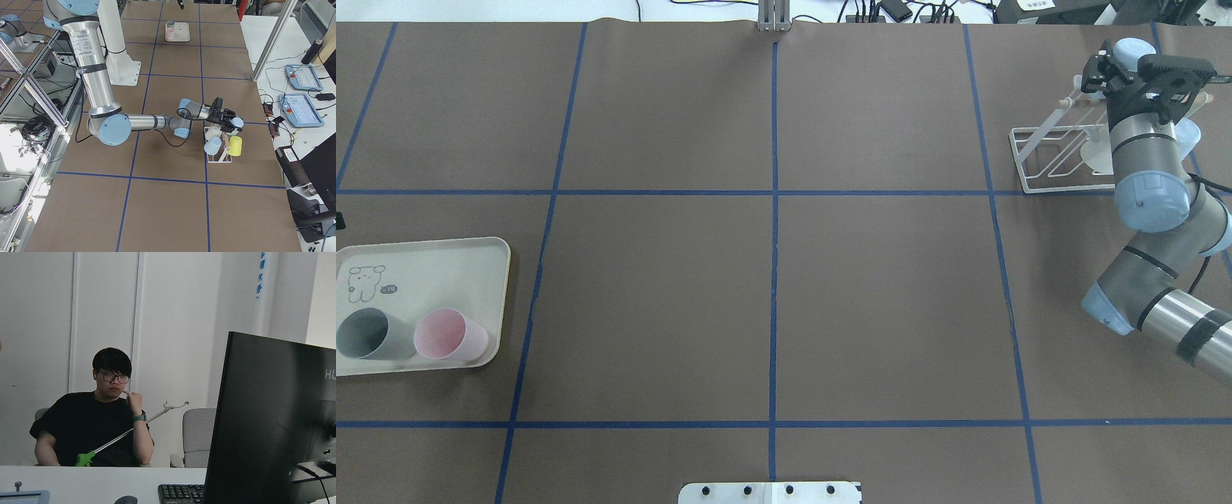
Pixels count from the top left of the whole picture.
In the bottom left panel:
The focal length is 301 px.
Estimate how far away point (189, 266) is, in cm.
219.3
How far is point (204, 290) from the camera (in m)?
2.246
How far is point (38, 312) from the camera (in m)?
2.020
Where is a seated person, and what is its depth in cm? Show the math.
Location: (103, 421)
Edges: (30, 432), (141, 403)
Apparent size = sqrt((141 - 30)**2 + (432 - 403)**2) = 115 px
Actual size ~ 56.1 cm
Distance from the camera = focal length * actual size / apparent size = 301 * 56.1 / 115 = 146.8 cm
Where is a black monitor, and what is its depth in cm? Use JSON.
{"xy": [293, 428], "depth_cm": 55.0}
